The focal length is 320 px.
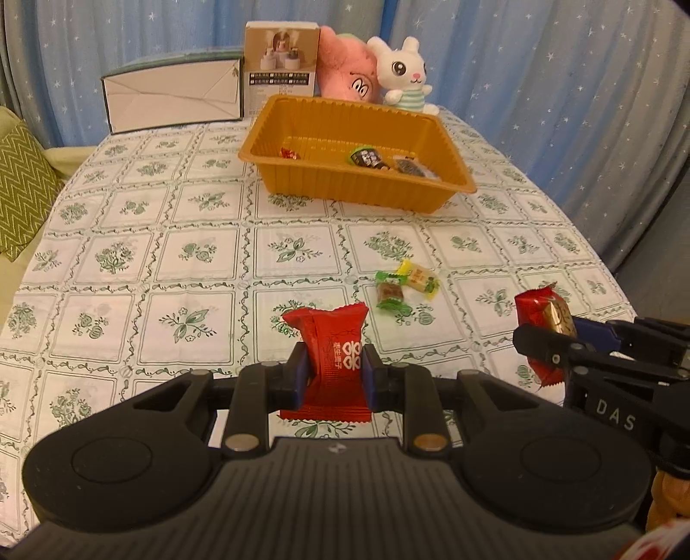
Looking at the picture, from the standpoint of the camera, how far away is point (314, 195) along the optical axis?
0.372 metres

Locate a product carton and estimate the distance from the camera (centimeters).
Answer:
(280, 65), 47.8 centimeters

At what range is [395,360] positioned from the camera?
250 millimetres

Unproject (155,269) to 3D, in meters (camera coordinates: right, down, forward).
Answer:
(-0.177, -0.003, 0.281)

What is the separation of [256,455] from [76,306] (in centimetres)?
29.5

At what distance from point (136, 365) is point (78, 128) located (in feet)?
3.854

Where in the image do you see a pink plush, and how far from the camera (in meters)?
[345, 73], 0.521 meters

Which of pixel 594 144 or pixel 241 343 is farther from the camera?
pixel 594 144

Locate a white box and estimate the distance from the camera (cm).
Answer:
(172, 99), 45.9 cm

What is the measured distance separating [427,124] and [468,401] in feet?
1.556

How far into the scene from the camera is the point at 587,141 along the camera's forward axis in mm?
777

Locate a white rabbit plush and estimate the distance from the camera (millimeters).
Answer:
[403, 78], 509 millimeters

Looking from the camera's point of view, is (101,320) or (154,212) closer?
(101,320)

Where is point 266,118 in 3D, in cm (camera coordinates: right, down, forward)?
(-9.2, -20.1, 38.1)

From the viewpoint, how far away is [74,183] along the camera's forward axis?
35.6 centimetres

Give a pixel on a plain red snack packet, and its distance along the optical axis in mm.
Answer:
(332, 345), 143 mm

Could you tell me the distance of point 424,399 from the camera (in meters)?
0.079

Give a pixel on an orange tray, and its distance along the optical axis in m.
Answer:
[302,177], 0.343 m

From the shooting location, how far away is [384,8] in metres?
0.559

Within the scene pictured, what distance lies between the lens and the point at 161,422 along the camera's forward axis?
0.200ft

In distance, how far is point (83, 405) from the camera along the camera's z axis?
7.04 inches

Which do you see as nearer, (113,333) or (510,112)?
(113,333)

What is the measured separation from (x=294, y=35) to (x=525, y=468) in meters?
0.604
